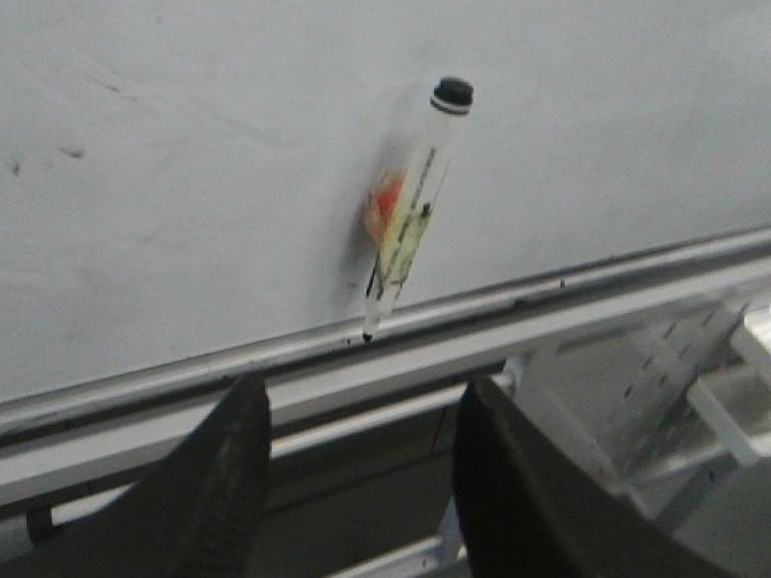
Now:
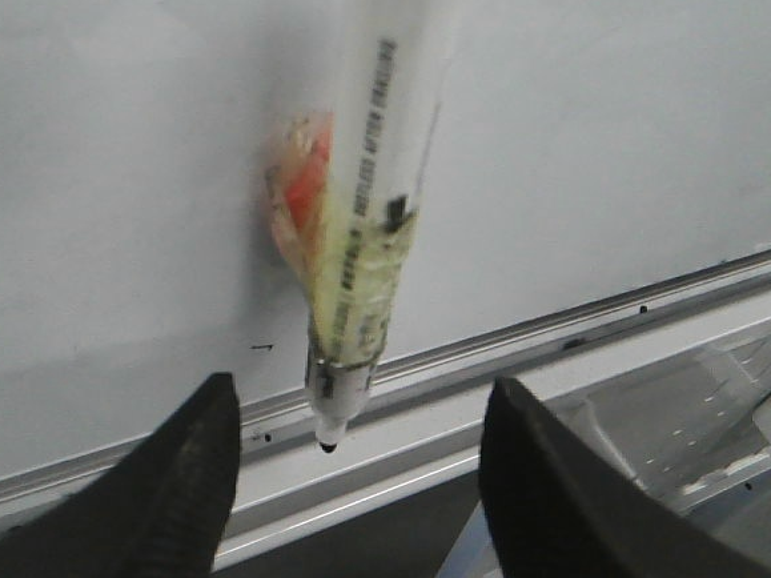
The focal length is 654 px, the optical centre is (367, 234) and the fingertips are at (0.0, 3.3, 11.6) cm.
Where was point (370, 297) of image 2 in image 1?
[408, 246]
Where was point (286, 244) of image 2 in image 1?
[374, 224]
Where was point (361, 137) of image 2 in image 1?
[418, 179]
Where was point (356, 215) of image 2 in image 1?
[411, 208]
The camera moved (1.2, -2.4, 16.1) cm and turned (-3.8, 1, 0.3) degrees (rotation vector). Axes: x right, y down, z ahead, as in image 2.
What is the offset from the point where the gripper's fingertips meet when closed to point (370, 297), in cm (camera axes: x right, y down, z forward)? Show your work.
Match in image 1: (408, 246)
Lens distortion: small
Corrected for the turn = (408, 246) rotated by (3.8, -1, -0.3) degrees = (397, 202)
Parallax in y = 202 - 297 = -95 px
Pixels from centre = 202 - 234 = -32 px
Depth = (focal length × move down - pixels from centre × move ahead) / parallax = (654 × (-2.4) - (-32) × 16.1) / (-95) = (-1569.6 - (-515.2)) / (-95) = -1054.4 / (-95) = 11.1 cm
Right of the camera = (x - centre x) × depth / focal length = (370 - 367) × 11.1 / 654 = 0.1 cm
Down from the camera = (y - centre y) × depth / focal length = (297 - 234) × 11.1 / 654 = 1.1 cm
Offset = (right, down, depth) - fingertips = (0.1, 1.1, 11.1) - (0.0, 3.3, 11.6) = (0.1, -2.2, -0.5) cm
Would closing now pinch that exact spot? no
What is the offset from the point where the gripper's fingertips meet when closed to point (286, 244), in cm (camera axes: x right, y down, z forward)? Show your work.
Match in image 1: (374, 224)
Lens distortion: small
Corrected for the turn = (374, 224) rotated by (3.8, -1, -0.3) degrees = (362, 181)
Parallax in x = 362 - 286 = 76 px
Pixels from centre = 362 - 367 = -5 px
Depth = (focal length × move right - pixels from centre × move ahead) / parallax = (654 × 1.2 - (-5) × 16.1) / 76 = (784.8 - (-80.5)) / 76 = 865.3 / 76 = 11.4 cm
Right of the camera = (x - centre x) × depth / focal length = (286 - 367) × 11.4 / 654 = -1.4 cm
Down from the camera = (y - centre y) × depth / focal length = (244 - 234) × 11.4 / 654 = 0.2 cm
Offset = (right, down, depth) - fingertips = (-1.4, 0.2, 11.4) - (0.0, 3.3, 11.6) = (-1.4, -3.1, -0.2) cm
Would closing now pinch that exact spot? no
